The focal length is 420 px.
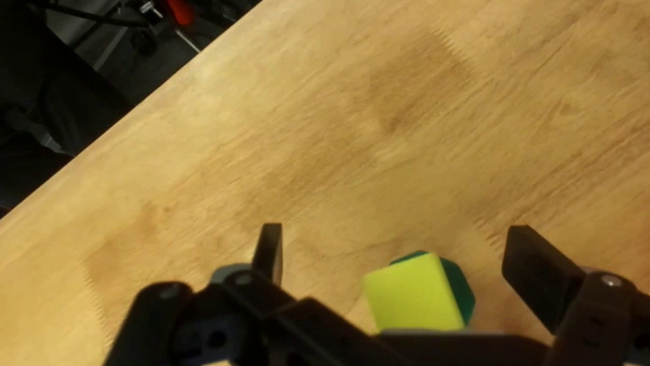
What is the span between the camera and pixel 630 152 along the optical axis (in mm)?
193

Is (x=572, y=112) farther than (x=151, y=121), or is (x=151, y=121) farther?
(x=151, y=121)

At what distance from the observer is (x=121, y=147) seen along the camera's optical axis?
0.960 ft

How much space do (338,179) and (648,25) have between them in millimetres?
167

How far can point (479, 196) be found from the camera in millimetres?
209

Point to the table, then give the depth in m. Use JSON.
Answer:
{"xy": [290, 155], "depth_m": 0.248}

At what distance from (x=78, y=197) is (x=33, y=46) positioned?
50.2 cm

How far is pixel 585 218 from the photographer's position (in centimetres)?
19.2

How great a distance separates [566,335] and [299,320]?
2.18 inches

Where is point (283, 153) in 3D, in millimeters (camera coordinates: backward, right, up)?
(-250, -25, 18)

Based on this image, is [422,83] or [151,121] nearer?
[422,83]

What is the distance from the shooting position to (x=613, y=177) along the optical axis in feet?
0.63

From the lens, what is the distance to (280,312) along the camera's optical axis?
3.63 inches

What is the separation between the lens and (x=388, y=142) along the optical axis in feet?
0.76

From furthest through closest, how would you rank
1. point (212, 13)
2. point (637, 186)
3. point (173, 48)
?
point (173, 48)
point (212, 13)
point (637, 186)

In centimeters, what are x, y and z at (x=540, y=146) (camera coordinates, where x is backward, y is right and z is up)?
(-20.6, 10.5, 1.8)

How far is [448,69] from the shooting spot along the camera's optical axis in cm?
23.1

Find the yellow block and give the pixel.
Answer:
[414, 295]

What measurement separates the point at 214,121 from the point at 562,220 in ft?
0.68
